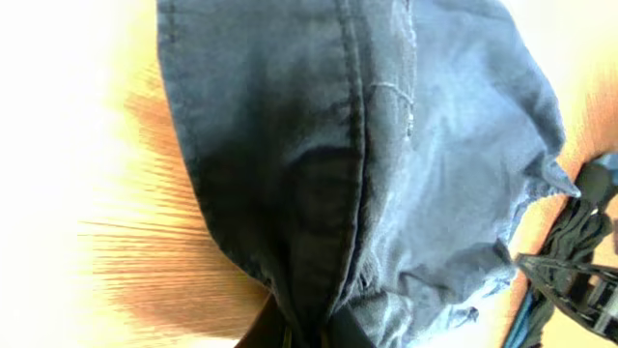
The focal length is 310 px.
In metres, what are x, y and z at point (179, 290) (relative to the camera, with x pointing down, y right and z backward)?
(0.058, -0.065, -0.156)

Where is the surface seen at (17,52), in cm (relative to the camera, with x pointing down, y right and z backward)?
(-3.8, -9.1, -9.6)

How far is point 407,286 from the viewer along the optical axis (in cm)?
25.5

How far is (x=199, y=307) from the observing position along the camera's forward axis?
16.6cm

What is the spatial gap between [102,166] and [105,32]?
4.9 cm

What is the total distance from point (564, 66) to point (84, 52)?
18.20 inches

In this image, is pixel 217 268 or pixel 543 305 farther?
pixel 543 305

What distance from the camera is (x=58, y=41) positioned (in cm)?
10.1

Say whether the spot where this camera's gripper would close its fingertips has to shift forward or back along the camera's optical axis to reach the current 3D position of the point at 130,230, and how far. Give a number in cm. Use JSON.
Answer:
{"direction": "forward", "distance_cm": 3.7}

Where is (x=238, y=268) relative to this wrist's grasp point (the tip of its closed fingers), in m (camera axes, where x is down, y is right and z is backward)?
(0.018, -0.039, -0.077)

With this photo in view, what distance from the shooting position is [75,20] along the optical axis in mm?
102

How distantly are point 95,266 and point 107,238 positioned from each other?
0.043 feet

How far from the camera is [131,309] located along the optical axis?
14.4 centimetres

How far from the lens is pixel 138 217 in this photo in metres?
0.133

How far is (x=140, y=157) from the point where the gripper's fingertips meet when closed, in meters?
0.085

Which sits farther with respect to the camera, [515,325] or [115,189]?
[515,325]

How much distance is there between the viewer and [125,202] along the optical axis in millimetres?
128

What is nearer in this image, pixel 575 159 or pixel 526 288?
pixel 575 159

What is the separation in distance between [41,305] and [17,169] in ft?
0.184

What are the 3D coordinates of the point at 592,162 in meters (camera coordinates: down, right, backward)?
(-0.022, 0.530, -0.581)

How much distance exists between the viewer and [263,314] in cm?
6.7

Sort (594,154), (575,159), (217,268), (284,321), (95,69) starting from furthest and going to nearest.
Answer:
(594,154)
(575,159)
(217,268)
(95,69)
(284,321)

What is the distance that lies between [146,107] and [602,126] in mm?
742

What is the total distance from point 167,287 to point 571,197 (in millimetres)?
708

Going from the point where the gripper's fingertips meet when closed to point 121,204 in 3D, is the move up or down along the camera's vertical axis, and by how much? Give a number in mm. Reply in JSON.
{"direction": "up", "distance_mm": 22}

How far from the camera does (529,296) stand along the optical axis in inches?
24.48

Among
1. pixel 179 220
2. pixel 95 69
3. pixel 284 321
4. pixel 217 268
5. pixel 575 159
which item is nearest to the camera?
pixel 284 321
